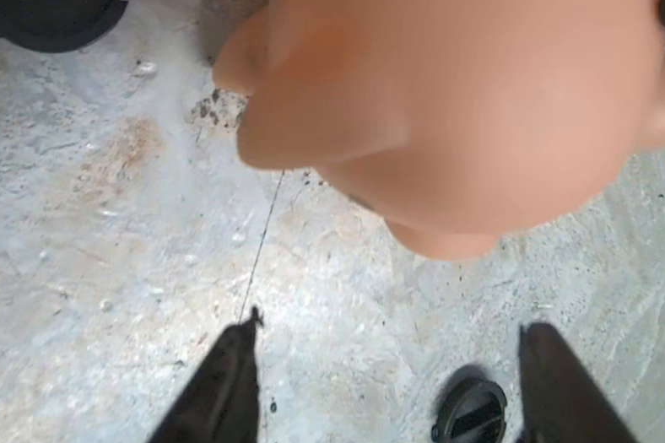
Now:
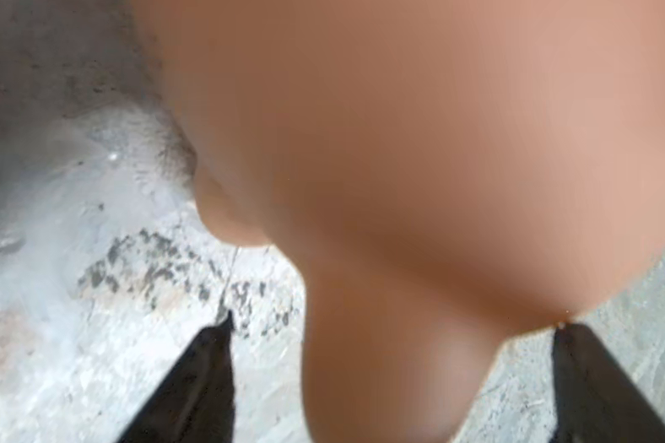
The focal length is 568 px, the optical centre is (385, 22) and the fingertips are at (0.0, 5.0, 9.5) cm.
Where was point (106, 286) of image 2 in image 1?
[210, 119]
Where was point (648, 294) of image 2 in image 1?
[653, 234]
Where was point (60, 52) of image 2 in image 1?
out of view
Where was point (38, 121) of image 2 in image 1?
out of view
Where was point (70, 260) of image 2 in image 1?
[187, 94]
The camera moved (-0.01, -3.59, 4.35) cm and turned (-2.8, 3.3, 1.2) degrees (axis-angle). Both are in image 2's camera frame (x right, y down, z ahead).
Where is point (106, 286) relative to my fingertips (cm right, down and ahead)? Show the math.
Same point in image 1: (210, 119)
Lens distortion: small
Corrected for the turn = (210, 119) rotated by (2.8, -3.3, -1.2) degrees = (177, 96)
Disparity in y = 96 - 286 = -190 px
Pixels from centre = 96 - 22 = 74 px
Depth = (focal length * move down - pixels from centre * move ahead) / disparity = (568 * (-3.59) - 74 * 4.35) / (-190) = (-2039.12 - 321.9) / (-190) = -2361.02 / (-190) = 12.4 cm
Right of the camera ~ -6.1 cm
Down from the camera ~ 5.4 cm
Offset = (right, down, depth) - fingertips = (-6.1, 5.4, 12.4) - (0.0, 5.0, 9.5) = (-6.1, 0.4, 2.9) cm
Between the fingers? no
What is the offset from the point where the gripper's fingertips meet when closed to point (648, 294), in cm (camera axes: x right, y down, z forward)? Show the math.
Same point in image 1: (653, 234)
Lens distortion: small
Corrected for the turn = (653, 234) rotated by (2.8, -3.3, -1.2) degrees = (614, 193)
Disparity in y = 193 - 294 = -101 px
Pixels from centre = 193 - 22 = 171 px
Depth = (focal length * move down - pixels from centre * move ahead) / disparity = (568 * (-3.59) - 171 * 4.35) / (-101) = (-2039.12 - 743.85) / (-101) = -2782.97 / (-101) = 27.6 cm
Right of the camera ~ 12.8 cm
Down from the camera ~ 12.4 cm
Offset = (right, down, depth) - fingertips = (12.8, 12.4, 27.6) - (0.0, 5.0, 9.5) = (12.8, 7.4, 18.1) cm
Between the fingers? no
